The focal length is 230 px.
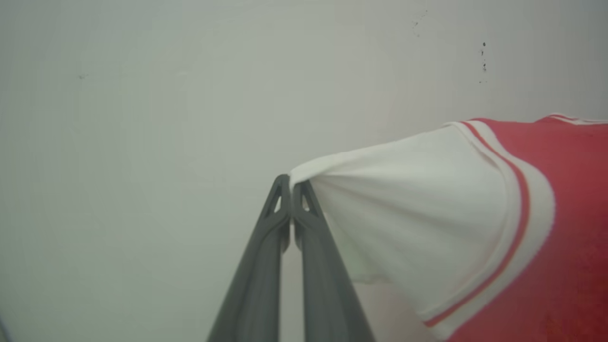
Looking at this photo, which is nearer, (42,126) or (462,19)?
(42,126)

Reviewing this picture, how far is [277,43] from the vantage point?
13.94 inches

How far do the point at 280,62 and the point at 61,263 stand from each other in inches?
18.55

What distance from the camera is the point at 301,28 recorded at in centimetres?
35.4

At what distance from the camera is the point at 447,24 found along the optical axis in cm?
37.1

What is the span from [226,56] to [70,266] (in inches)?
16.30

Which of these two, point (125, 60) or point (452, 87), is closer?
point (125, 60)

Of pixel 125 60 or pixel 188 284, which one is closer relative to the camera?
pixel 125 60

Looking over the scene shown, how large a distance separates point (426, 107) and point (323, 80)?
0.623 feet

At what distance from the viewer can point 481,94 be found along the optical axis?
408 mm

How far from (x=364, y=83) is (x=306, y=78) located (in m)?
0.100

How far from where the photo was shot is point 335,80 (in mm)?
383

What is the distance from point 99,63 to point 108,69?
0.013 meters

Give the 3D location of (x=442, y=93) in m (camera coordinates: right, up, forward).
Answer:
(0.245, 0.123, 0.401)

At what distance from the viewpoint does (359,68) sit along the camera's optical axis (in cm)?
38.4

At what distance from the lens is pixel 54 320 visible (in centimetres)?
35.7

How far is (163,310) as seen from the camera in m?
0.386

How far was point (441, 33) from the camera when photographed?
373 millimetres

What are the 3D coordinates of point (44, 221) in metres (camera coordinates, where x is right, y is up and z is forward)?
(-0.399, -0.088, 0.339)

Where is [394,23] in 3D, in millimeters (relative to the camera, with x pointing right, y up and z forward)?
(149, 226, 369)

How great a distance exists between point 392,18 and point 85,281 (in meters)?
0.652
